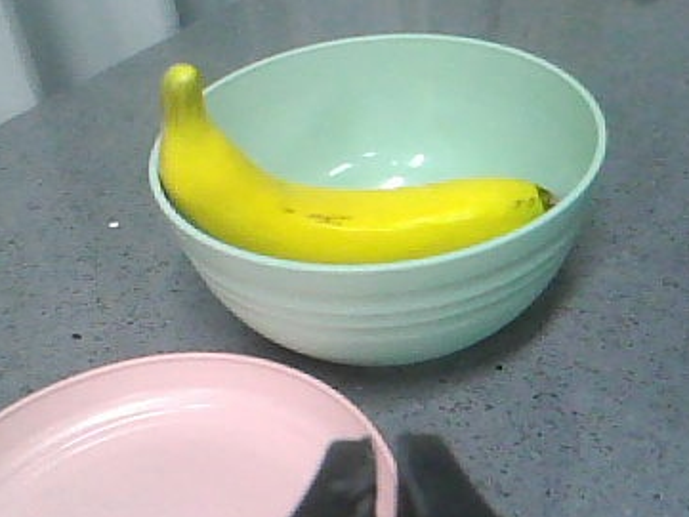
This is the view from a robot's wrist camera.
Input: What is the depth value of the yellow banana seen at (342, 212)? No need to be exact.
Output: 16 in, roughly.
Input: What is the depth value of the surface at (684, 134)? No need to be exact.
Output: 22 in, roughly.
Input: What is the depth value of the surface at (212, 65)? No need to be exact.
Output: 27 in, roughly.
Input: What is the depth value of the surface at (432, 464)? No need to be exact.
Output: 4 in, roughly.
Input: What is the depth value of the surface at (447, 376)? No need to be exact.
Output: 16 in, roughly.
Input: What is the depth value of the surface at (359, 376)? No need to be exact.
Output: 17 in, roughly.
